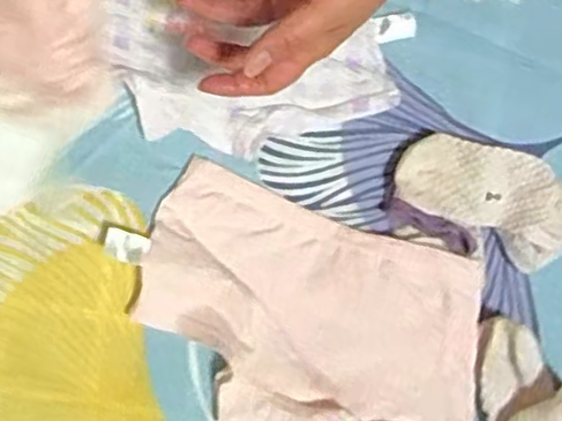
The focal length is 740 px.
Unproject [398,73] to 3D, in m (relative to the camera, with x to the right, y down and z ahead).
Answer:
(0.083, -0.101, 0.556)

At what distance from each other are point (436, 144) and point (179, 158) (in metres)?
0.18

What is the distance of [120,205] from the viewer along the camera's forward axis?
529 mm

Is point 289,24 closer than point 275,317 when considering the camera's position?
Yes

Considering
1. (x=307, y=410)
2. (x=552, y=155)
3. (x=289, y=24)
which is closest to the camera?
(x=289, y=24)

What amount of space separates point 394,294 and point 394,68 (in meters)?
0.16

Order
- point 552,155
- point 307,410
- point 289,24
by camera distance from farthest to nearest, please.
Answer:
point 552,155 → point 307,410 → point 289,24

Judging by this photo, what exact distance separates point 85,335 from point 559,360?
13.05 inches

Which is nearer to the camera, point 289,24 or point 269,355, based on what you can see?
point 289,24

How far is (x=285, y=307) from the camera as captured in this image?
0.55 metres

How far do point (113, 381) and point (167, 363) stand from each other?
4.0 centimetres

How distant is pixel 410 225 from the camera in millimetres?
560

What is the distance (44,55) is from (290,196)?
0.864ft

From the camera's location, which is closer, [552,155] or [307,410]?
[307,410]

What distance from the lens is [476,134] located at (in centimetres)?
57.4

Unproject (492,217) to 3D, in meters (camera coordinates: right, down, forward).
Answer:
(0.143, 0.002, 0.556)

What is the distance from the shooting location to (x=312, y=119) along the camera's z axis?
1.823 feet

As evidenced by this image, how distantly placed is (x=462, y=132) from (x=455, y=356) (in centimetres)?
15.9

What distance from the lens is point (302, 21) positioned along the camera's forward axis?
15.34 inches

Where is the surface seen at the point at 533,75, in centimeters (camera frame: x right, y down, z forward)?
(18.4, -10.3, 58.8)

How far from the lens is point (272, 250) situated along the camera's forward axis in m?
0.55

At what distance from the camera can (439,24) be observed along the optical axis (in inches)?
22.62

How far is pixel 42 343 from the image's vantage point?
512 millimetres
